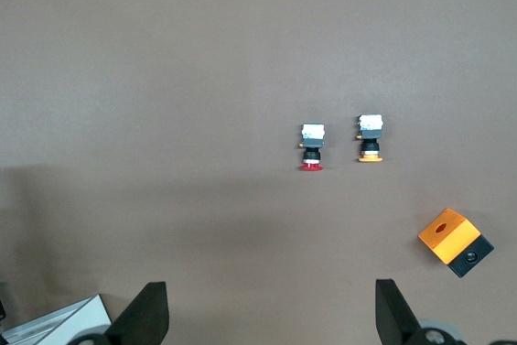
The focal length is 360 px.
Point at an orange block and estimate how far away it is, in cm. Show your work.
Location: (450, 233)
Edge pixels: (432, 250), (466, 219)
Size in the image = sqrt((466 - 432)^2 + (250 - 219)^2) = 46 px
Physical size: about 6.9 cm
Distance from the camera = focal length * physical size / size in the image = 360 * 6.9 / 46 = 54.0 cm
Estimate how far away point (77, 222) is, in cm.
63.6
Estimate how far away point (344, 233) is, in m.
0.618
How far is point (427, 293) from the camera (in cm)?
62.3
